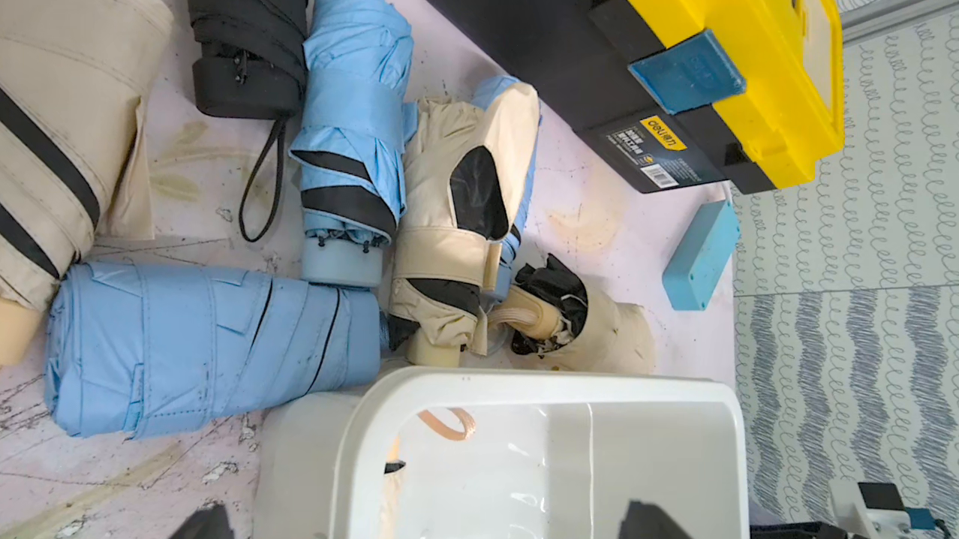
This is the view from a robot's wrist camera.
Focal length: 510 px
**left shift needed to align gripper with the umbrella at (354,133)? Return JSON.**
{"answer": true}

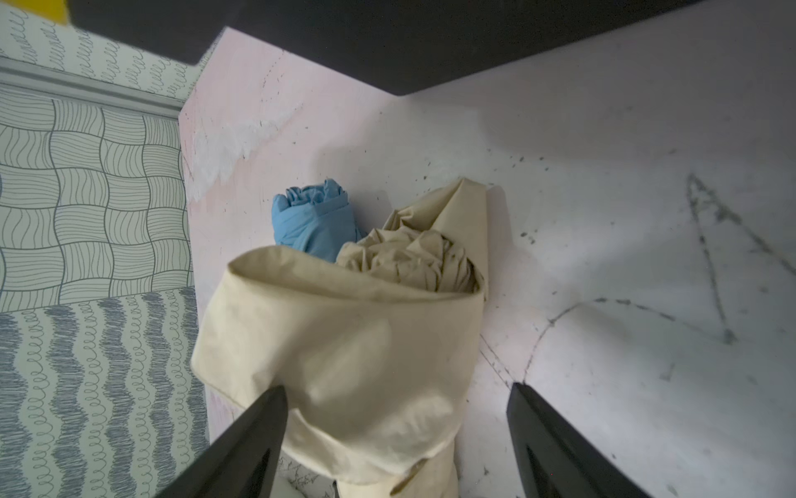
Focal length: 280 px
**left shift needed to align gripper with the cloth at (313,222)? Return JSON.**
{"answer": true}

